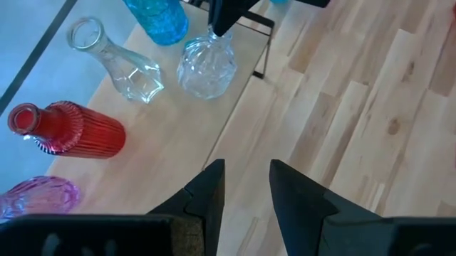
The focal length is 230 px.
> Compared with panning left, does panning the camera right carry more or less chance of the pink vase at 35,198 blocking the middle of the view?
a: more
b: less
b
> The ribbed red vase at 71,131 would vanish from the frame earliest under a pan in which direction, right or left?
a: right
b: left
a
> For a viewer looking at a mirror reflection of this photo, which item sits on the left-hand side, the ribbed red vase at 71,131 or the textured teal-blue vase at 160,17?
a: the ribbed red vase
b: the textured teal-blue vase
b
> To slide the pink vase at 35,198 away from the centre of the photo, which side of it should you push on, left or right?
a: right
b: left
a
